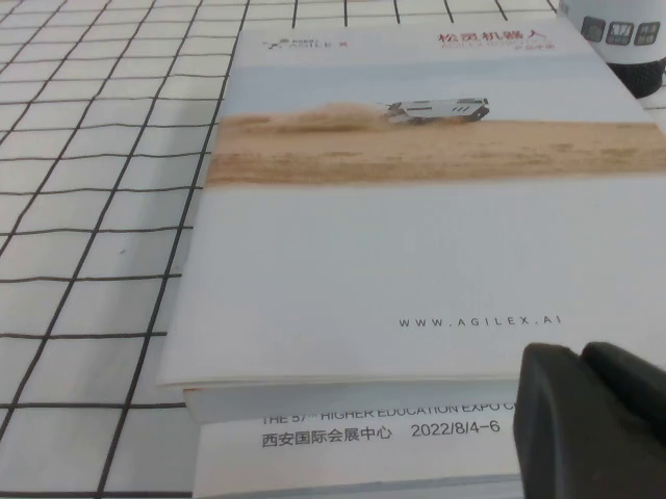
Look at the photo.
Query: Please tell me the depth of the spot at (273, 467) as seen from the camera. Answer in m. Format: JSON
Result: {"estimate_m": 0.203}
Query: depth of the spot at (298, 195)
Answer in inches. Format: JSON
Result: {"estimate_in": 10.7}
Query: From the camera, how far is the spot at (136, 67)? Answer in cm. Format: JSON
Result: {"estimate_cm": 54.2}
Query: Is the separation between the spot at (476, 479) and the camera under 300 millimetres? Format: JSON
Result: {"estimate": true}
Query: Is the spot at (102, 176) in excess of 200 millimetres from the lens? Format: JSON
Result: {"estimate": true}
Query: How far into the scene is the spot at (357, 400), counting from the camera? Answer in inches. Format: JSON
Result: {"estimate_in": 8.2}
